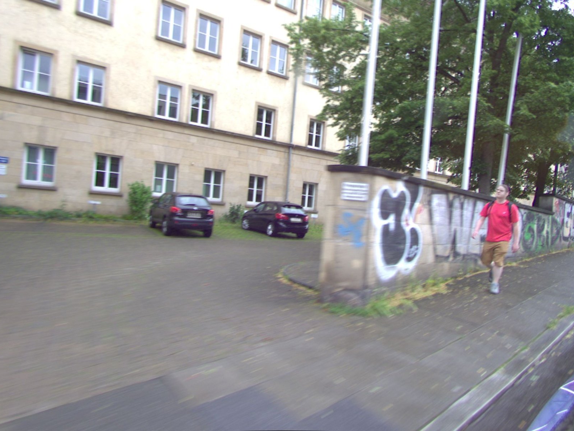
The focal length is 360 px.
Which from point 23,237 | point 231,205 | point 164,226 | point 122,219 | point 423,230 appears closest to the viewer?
point 423,230

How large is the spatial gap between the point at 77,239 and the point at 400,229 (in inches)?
355

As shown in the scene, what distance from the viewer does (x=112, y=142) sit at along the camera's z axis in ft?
54.9

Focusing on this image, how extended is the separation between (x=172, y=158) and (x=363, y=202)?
1513 centimetres

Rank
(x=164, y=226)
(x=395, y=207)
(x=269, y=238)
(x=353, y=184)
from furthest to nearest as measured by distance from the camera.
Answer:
(x=269, y=238) → (x=164, y=226) → (x=395, y=207) → (x=353, y=184)

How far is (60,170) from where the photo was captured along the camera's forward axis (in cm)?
1575

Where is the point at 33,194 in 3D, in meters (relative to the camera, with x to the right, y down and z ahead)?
(-10.92, -0.89, 15.33)

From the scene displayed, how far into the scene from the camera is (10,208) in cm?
1431

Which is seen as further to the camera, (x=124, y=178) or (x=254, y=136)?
(x=254, y=136)

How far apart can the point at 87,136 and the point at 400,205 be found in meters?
15.7

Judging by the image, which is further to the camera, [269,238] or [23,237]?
[269,238]

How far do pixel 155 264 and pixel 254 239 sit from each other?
21.6 feet

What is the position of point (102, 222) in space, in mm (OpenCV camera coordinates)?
(-7957, 283, 15312)

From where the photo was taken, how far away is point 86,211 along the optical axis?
1562cm

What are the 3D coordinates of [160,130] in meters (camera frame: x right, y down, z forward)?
(-6.34, -4.12, 17.79)

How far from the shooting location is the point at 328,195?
503 centimetres

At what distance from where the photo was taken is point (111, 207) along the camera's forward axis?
1686 centimetres

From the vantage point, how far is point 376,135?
12.1 metres

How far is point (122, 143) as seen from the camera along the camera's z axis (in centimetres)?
1696

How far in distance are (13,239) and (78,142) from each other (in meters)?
8.20

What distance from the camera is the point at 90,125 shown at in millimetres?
16232

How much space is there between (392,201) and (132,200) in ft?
48.3

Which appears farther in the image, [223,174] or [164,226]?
[223,174]
